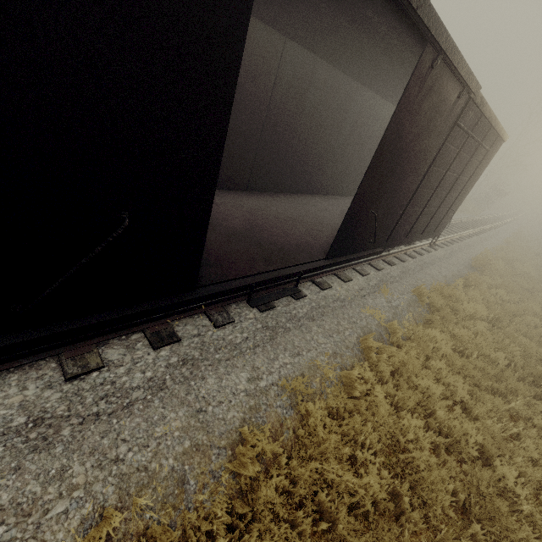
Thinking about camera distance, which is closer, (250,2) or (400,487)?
(250,2)

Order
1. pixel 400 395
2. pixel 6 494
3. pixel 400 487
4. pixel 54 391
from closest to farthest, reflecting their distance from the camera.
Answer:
pixel 6 494 < pixel 54 391 < pixel 400 487 < pixel 400 395

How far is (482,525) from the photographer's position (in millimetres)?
3750

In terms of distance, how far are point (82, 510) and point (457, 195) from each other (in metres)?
11.2

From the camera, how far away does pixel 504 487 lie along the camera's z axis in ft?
14.6

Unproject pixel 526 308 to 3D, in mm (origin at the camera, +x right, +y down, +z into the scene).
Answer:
(10114, 1493, 10734)

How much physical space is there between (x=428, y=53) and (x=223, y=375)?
5.32 meters

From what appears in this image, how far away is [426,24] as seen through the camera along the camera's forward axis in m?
3.07

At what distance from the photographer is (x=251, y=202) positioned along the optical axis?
6688mm

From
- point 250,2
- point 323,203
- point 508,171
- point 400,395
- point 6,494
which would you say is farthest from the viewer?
point 508,171

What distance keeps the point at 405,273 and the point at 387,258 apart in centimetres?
78

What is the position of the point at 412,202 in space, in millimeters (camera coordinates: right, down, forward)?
(3402, -1645, 6539)

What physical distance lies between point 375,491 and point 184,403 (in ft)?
8.96

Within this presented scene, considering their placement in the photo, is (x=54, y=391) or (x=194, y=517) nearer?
(x=194, y=517)

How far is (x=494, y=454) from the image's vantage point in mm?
4691

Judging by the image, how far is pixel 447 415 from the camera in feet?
16.6

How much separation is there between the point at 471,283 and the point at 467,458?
8.59 m

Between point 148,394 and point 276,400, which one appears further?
point 276,400

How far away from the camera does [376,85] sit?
7.94m

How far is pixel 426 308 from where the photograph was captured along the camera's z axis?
8.35 m

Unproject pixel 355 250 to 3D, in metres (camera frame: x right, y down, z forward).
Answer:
(1.82, -0.45, 5.85)

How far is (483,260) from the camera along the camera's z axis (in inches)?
519

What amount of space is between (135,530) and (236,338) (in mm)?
2536
